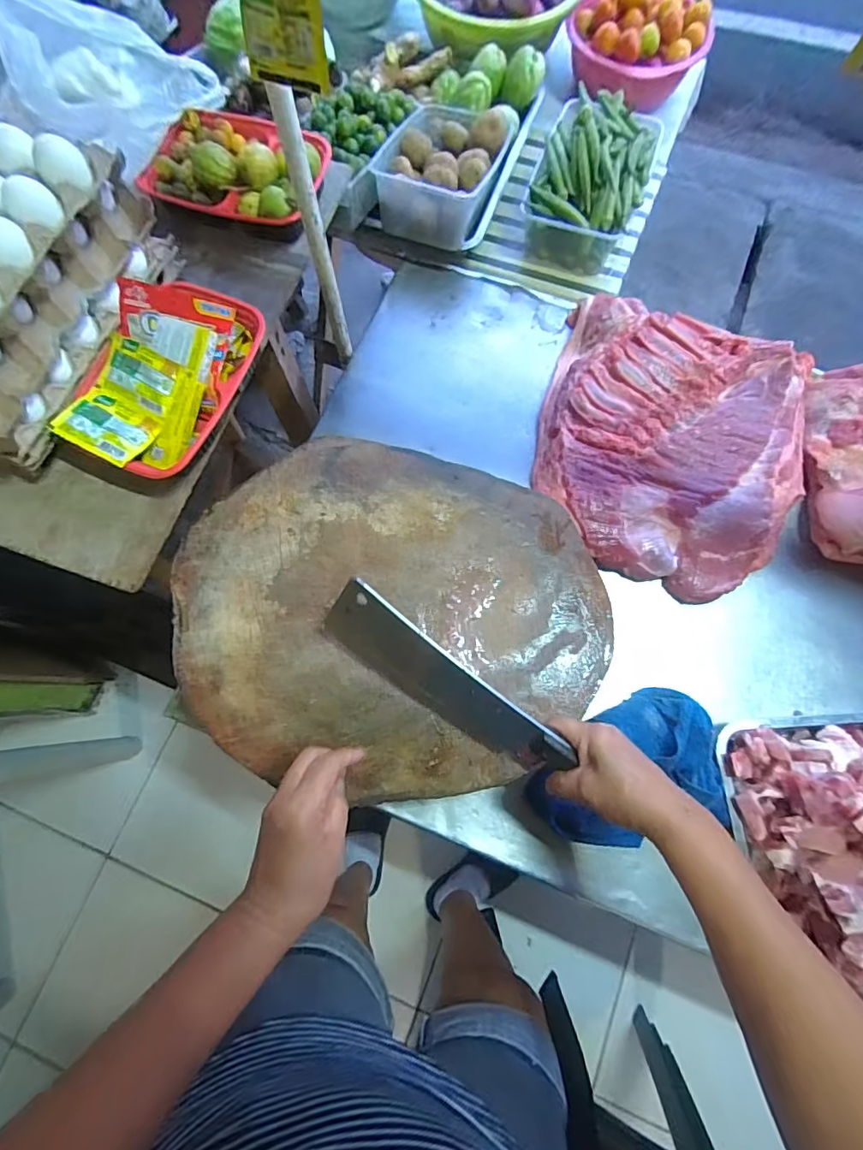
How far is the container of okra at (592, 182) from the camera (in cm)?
74.2
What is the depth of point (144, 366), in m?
0.481
